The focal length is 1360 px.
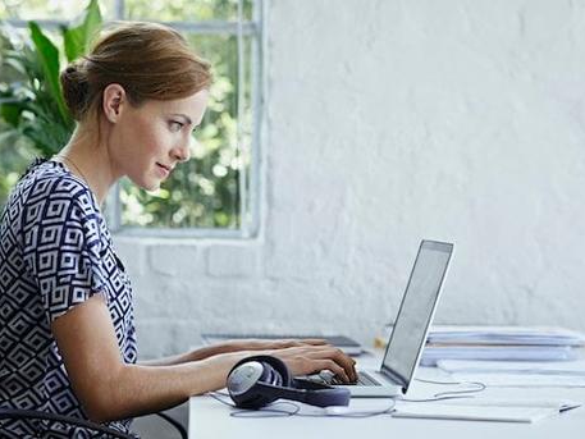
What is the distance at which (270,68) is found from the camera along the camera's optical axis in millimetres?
3892

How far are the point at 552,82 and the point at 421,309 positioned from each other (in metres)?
1.48

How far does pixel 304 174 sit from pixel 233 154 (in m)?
0.29

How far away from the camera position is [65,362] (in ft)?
7.28

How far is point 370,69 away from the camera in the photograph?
12.8 ft

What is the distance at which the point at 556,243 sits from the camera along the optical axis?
3931 mm

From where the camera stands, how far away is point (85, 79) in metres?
2.50

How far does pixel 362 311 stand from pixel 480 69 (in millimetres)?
771

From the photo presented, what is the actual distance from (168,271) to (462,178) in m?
0.89

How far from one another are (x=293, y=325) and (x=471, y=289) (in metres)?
0.52

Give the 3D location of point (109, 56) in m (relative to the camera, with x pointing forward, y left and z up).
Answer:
(2.47, 0.33, 0.30)

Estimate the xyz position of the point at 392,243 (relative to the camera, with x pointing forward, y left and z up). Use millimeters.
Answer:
(3911, -286, -70)

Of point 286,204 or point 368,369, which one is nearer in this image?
point 368,369

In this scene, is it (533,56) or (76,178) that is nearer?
(76,178)

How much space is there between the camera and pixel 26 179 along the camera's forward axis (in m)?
2.38

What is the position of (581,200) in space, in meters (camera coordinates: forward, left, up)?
(3.93, -0.83, 0.06)

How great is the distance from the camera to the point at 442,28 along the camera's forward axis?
3.90 m

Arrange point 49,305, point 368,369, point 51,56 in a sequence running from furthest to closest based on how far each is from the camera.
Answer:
1. point 51,56
2. point 368,369
3. point 49,305

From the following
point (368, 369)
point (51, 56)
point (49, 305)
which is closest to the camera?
point (49, 305)

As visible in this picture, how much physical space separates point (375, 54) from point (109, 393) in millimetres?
1922

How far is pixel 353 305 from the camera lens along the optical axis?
12.9ft

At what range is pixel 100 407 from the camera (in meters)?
2.23
